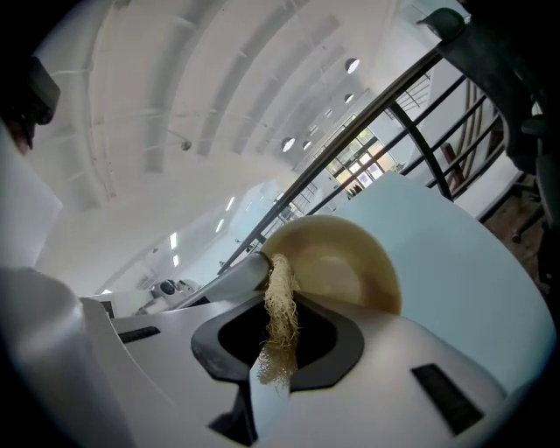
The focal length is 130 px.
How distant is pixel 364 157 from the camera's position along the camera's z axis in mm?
5575

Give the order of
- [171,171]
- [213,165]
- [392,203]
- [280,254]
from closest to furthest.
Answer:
[280,254] → [392,203] → [171,171] → [213,165]

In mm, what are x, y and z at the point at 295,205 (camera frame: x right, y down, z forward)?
(565, -816, 5244)

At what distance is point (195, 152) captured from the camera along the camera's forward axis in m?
2.801

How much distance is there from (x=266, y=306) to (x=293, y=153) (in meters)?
7.205

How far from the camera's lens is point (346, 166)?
20.392 ft

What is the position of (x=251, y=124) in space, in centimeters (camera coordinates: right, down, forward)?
(-91.7, -313.2, 348.5)

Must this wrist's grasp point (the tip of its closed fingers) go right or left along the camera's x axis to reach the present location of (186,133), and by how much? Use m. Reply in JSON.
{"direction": "left", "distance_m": 2.060}

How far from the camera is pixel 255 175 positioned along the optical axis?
461.6cm

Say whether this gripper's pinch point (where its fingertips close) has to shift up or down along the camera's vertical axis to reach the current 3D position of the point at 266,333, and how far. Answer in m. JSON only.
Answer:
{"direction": "down", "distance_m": 0.028}

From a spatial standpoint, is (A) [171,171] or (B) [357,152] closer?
(A) [171,171]

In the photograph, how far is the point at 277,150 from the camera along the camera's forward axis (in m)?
5.564

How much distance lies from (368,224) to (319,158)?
0.504 m

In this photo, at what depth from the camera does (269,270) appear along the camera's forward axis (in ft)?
0.366

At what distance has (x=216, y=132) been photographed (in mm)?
2839

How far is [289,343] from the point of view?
77 mm

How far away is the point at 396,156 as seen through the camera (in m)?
4.277

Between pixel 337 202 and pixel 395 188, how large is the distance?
7.021 m

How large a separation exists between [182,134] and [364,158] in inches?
288.96

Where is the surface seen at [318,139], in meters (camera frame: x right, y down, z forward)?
(1.831, -4.180, 5.657)

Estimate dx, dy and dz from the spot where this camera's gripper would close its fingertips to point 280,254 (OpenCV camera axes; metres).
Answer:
(0.006, -0.024, 0.026)

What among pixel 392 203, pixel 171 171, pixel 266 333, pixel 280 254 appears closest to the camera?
pixel 266 333

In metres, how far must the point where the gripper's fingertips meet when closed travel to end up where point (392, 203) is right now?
0.392

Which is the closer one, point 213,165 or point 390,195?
point 390,195

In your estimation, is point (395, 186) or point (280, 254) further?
point (395, 186)

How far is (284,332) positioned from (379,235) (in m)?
0.311

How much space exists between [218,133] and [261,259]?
407.4 centimetres
